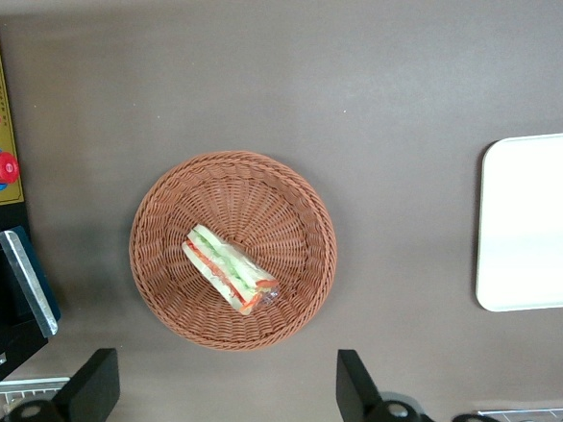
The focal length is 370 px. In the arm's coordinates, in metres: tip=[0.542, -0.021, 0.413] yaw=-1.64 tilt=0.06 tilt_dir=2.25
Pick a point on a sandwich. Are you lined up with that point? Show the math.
Sandwich: pixel (231, 268)
Where the gripper would land: (259, 216)
Offset right in the picture ~ -0.035 m
Offset up in the picture ~ -0.057 m
Picture right, in the arm's axes = (cos(yaw), sin(yaw)) = (cos(-1.64), sin(-1.64)) = (-0.069, -0.998)
Picture up, in the arm's axes = (-sin(yaw), cos(yaw)) = (0.998, -0.069)
Move = offset right * picture right + offset up * picture up = -0.035 * (-0.069, -0.998) + (-0.057) * (0.998, -0.069) = (-0.054, 0.039) m
Target = tip + move = (0.542, -0.021) + (-0.054, 0.039) = (0.488, 0.018) m
Length of the move = sqrt((-0.054)**2 + 0.039**2) = 0.067 m
Lined up (within 0.02 m)? 0.067 >= 0.02, so no
